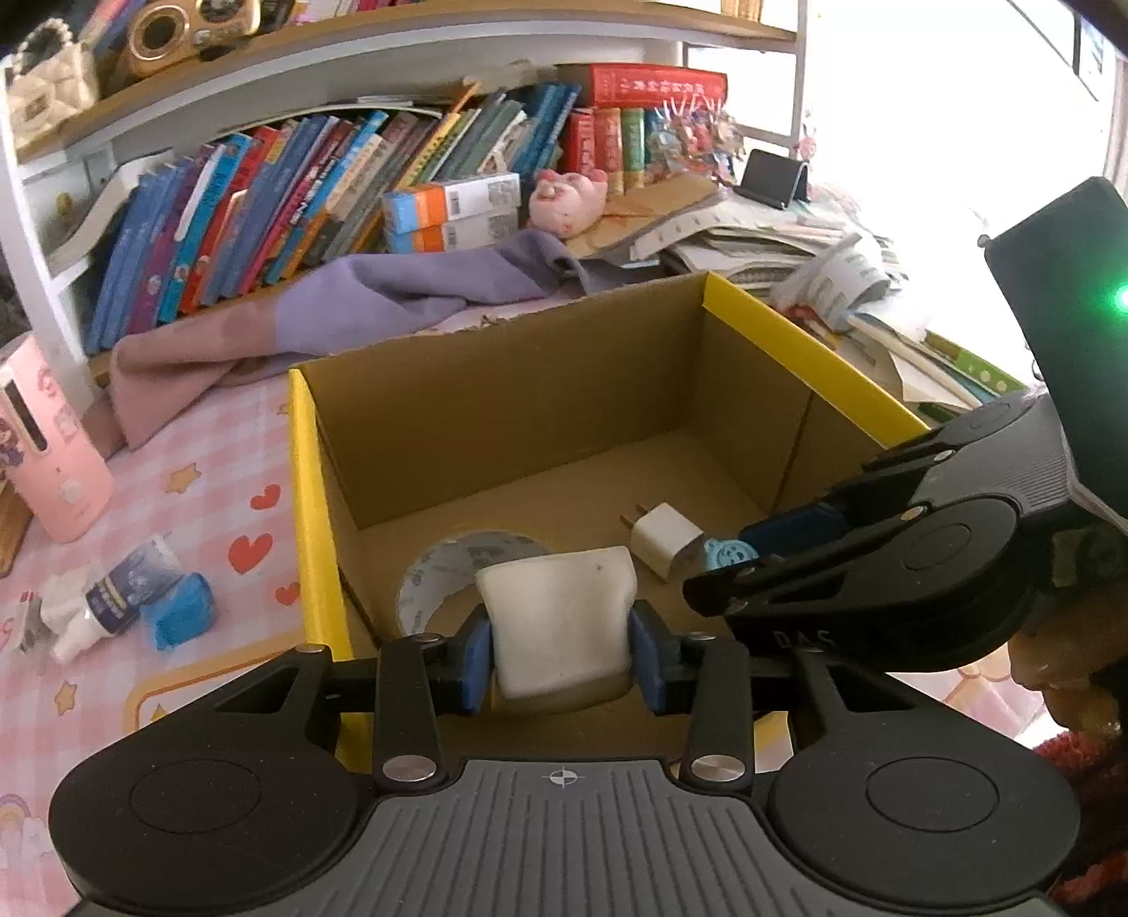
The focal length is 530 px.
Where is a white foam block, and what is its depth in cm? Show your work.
Location: (558, 609)
Opposite edges: (552, 554), (574, 708)
Size in the image = √((574 - 552)² + (708 - 554)²) = 156 px
Actual size ≈ 4.4 cm
Distance = focal length × actual size / size in the image = 530 × 4.4 / 156 = 14.9 cm
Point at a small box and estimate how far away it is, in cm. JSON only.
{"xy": [428, 205], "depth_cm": 47.5}
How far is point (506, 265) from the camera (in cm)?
51.2
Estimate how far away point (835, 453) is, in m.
0.237
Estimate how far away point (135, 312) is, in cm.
43.8
